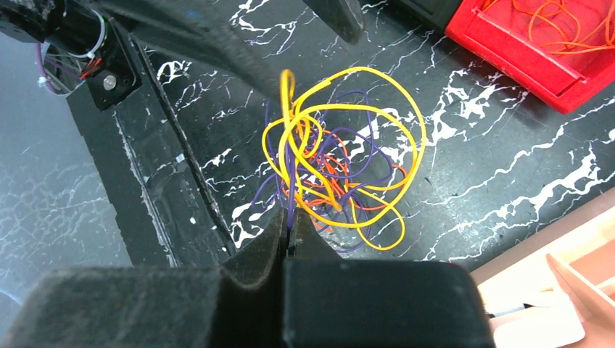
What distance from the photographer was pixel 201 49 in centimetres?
13.1

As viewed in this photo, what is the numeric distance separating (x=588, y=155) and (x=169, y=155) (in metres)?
0.42

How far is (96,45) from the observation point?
0.40 m

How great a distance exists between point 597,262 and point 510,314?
74 millimetres

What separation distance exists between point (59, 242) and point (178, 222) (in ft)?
0.60

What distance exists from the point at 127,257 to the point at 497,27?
1.461 feet

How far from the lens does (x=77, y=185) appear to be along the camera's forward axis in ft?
1.33

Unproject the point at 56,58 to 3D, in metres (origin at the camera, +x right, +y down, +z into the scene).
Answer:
(-0.355, -0.168, 0.438)

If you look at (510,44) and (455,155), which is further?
(455,155)

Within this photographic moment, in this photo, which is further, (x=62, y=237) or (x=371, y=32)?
(x=62, y=237)

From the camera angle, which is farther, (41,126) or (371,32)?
(41,126)

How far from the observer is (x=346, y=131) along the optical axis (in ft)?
1.05

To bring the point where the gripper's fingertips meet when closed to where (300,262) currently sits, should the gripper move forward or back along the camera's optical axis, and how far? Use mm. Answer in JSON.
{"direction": "back", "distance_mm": 115}

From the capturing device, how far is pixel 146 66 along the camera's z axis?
39.9cm

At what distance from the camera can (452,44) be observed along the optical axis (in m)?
0.30

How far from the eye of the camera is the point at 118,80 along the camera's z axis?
15.71 inches

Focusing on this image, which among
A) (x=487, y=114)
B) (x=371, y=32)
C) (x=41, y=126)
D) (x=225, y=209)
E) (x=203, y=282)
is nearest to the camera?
(x=203, y=282)

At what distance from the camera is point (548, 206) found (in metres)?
0.27

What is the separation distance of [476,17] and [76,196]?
489 mm

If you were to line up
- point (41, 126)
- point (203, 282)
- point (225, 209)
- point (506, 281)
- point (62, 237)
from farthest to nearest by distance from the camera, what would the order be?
point (41, 126) > point (62, 237) > point (225, 209) > point (506, 281) > point (203, 282)

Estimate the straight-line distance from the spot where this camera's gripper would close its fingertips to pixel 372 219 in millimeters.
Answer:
171

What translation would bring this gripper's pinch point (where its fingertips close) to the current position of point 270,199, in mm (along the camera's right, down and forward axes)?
(-32, 6, 184)

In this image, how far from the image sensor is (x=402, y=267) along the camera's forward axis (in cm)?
3.4

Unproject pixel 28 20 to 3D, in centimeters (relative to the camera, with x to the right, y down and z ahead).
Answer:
(-28.9, -16.2, 32.2)

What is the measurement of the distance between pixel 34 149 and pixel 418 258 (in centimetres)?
51.9

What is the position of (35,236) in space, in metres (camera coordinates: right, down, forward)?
(-0.367, 0.080, 0.418)

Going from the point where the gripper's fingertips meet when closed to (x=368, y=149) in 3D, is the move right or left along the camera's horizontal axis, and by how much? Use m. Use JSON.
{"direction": "right", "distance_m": 0.067}
